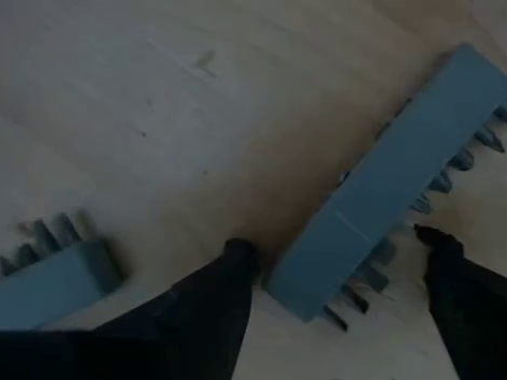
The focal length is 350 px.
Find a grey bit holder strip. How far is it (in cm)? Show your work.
Position in the image: (460, 101)
Edge pixels: (291, 312), (504, 75)
Size in pixels = √((504 - 291)² + (312 - 75)²) = 319 px
Real size ≈ 8.1 cm
Distance from the camera = focal length × real size / size in pixels = 350 × 8.1 / 319 = 8.9 cm
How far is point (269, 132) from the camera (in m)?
0.093
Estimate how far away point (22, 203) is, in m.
0.099
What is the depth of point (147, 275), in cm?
10.1
